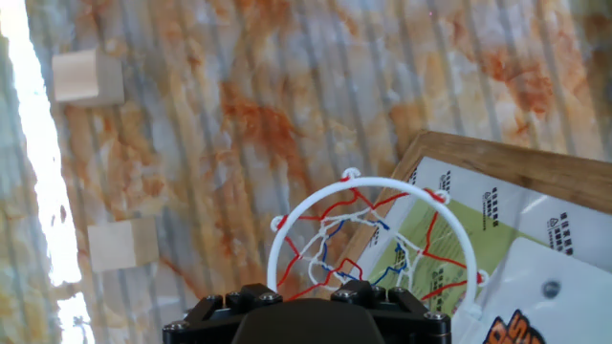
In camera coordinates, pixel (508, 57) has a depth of 531 mm.
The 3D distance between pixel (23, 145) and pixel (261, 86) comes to 359 mm.
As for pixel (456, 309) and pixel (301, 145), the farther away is pixel (301, 145).
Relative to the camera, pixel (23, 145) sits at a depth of 623 mm.
